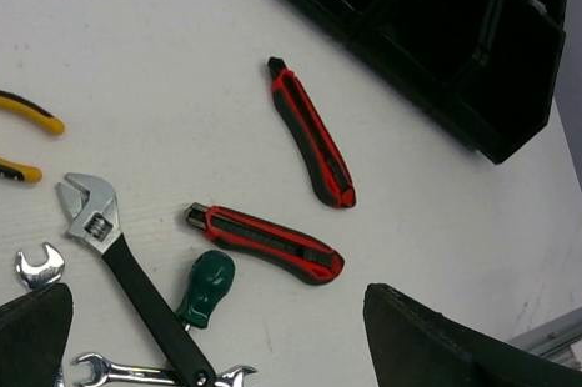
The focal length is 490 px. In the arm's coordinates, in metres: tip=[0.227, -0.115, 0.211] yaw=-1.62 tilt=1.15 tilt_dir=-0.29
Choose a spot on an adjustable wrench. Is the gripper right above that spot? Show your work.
Adjustable wrench: at (145, 307)
Where the gripper would land: (80, 319)
Error right in the image ≈ 0.043 m
Error up in the image ≈ 0.009 m
Image right, in the arm's axes = (cos(yaw), sin(yaw)) = (cos(-1.62), sin(-1.62)) = (-0.049, -0.999)
Image up, in the arm's axes = (-sin(yaw), cos(yaw)) = (0.999, -0.049)
Move = error right × image right + error up × image up = 0.043 × (-0.049, -0.999) + 0.009 × (0.999, -0.049) = (0.007, -0.043) m
New position = tip + move = (0.227, -0.115) + (0.007, -0.043) = (0.234, -0.158) m
Distance to move = √(0.007² + (-0.043)²) = 0.044 m
Lined up (within 0.02 m)? 0.044 ≥ 0.02, so no
